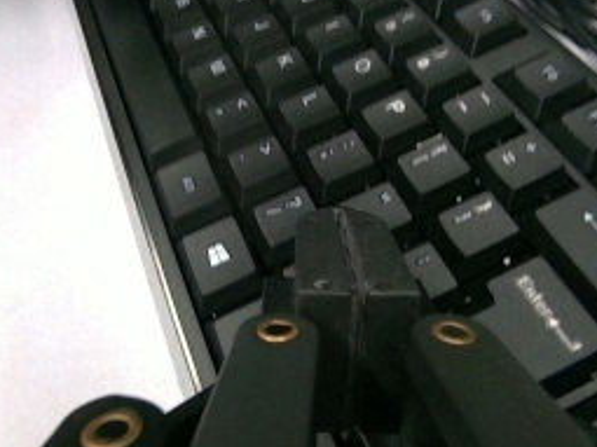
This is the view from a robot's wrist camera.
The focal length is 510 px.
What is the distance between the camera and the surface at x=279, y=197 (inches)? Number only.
5.1

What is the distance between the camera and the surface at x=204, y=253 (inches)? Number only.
4.9

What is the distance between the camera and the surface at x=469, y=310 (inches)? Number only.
4.4

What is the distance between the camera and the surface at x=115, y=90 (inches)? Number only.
6.5

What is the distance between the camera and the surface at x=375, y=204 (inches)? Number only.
4.9

